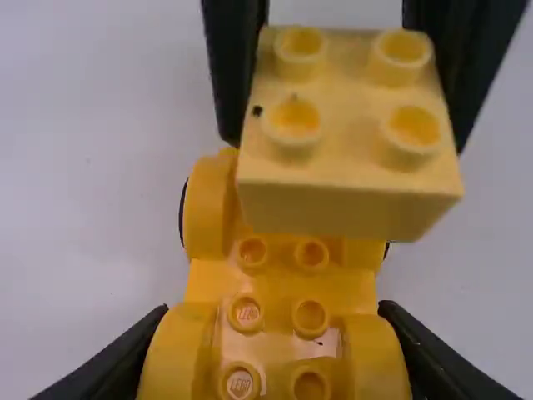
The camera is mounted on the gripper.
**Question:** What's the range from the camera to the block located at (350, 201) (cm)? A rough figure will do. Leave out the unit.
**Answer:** 5

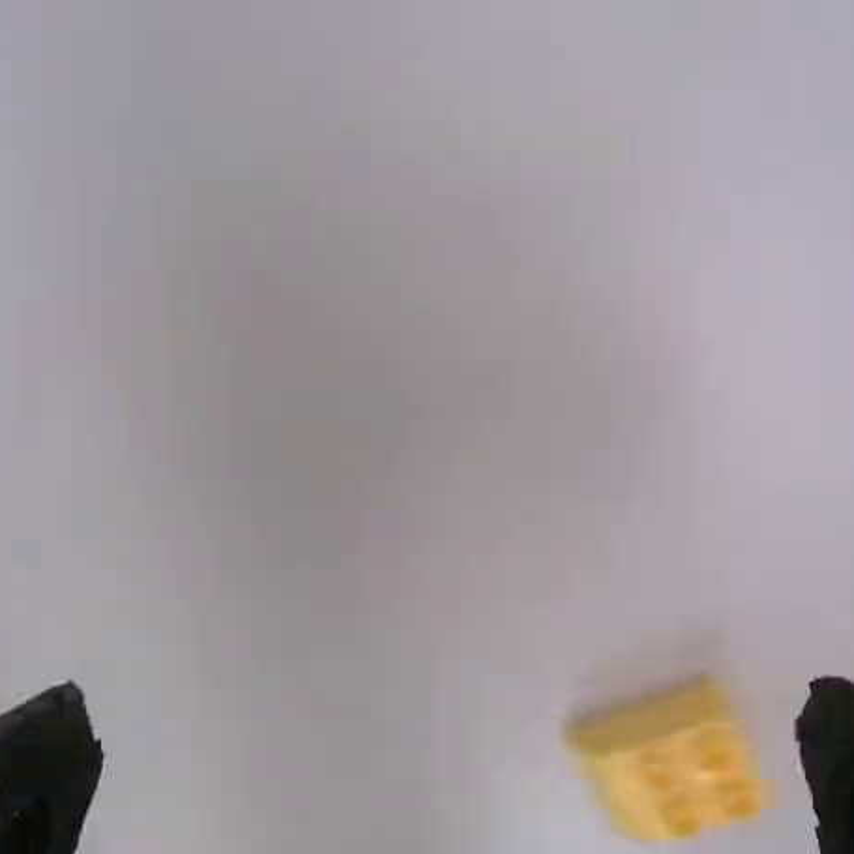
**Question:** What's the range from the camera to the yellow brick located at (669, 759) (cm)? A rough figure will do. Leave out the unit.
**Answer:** 20

